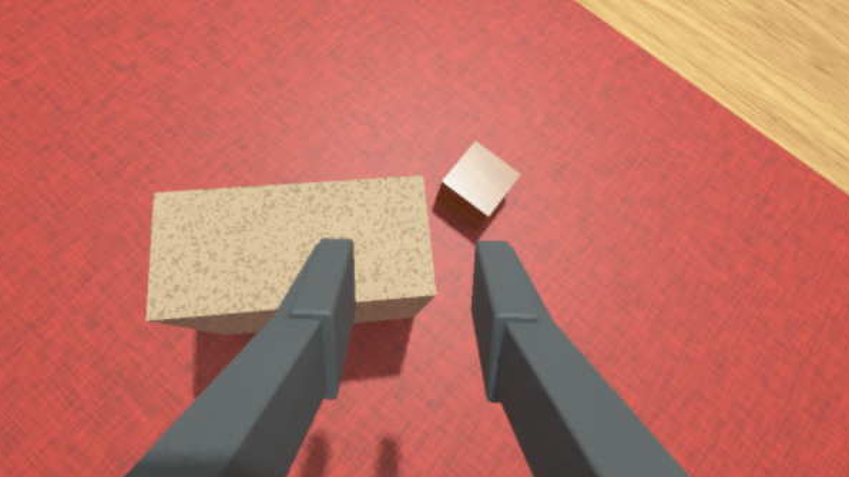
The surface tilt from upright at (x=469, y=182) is 90°.
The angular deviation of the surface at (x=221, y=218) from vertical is 90°.
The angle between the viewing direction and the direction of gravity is 15°.
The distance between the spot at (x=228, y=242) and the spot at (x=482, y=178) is 149 mm.
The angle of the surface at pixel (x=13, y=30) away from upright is 90°.
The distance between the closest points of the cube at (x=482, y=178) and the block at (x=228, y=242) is 31 mm.
